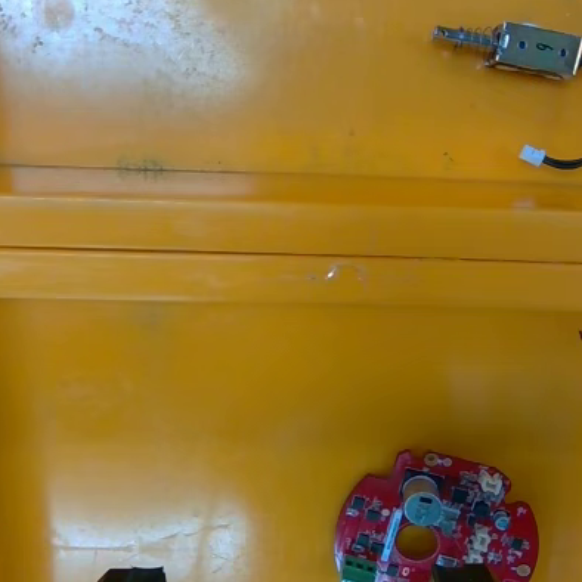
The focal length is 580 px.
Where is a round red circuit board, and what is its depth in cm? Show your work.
Location: (463, 510)
Edges: (336, 543), (532, 515)
Apparent span = sqrt((532 - 336)^2 + (543 - 515)^2) = 198 px
True span: about 8.9 cm
Distance from the camera = focal length * true span / apparent span = 580 * 8.9 / 198 = 26.1 cm
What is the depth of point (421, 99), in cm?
22.2
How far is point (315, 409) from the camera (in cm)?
25.6
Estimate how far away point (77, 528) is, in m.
0.27
